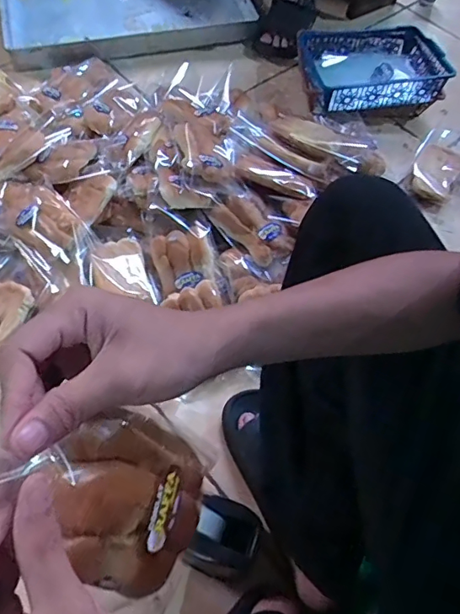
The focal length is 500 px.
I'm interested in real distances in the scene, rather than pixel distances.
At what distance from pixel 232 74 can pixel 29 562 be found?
43.56 inches

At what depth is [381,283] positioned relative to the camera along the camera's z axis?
384 mm

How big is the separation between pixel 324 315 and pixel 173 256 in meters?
0.505

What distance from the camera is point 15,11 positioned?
1.159 metres

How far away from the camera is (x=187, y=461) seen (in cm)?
34.7

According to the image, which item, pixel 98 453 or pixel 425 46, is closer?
pixel 98 453

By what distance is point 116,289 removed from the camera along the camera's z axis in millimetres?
800

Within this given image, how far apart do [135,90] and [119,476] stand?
3.269 feet

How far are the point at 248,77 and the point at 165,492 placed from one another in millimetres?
1066

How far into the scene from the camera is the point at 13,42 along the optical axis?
111.9 cm

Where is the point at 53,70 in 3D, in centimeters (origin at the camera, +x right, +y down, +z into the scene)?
(-40.3, -53.9, 107.7)

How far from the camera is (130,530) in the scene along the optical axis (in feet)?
0.979

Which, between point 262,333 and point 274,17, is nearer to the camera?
point 262,333

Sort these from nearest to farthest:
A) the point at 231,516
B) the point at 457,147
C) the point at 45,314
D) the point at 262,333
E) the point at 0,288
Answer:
the point at 45,314 → the point at 262,333 → the point at 231,516 → the point at 0,288 → the point at 457,147

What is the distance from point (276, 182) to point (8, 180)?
48.4 cm

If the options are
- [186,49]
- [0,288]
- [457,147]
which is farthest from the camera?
[186,49]

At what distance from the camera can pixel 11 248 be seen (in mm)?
820

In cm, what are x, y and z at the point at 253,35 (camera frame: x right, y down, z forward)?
(5.8, -66.6, 117.4)

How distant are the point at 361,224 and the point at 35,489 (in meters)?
0.358

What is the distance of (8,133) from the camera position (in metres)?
0.963

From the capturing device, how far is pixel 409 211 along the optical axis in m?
0.506

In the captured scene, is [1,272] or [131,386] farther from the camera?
[1,272]

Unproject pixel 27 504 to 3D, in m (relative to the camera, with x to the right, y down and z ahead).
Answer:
(-0.093, 0.089, 0.237)
